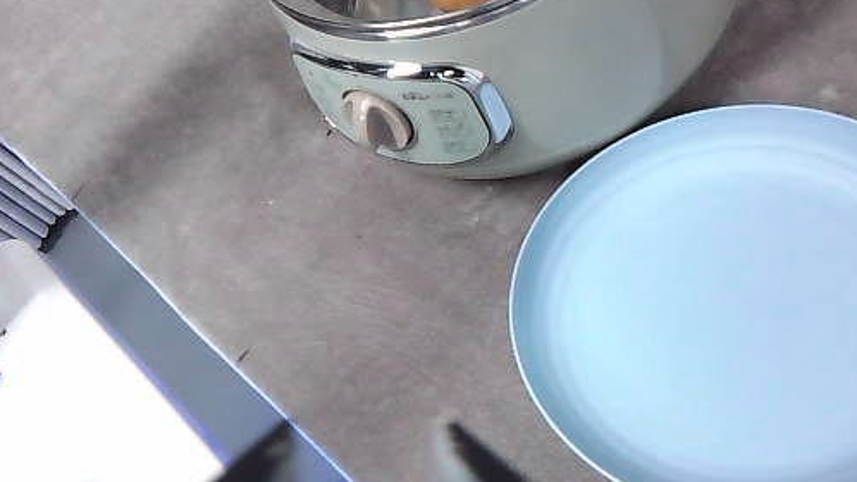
Query: Shift needed to aim at the knob, excluding any forward motion in inches?
Result: right: 0.2 inches, up: 0.4 inches
Query: camera to the plate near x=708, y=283 distance pls
(Unit: inches)
Result: 14.6 inches
Query: hmm, the plate... left of my hand or right?
Result: right
Query: If the end effector travels 5.1 inches straight along where it's pointed, does it stop short of the knob? Yes or no?
Result: yes
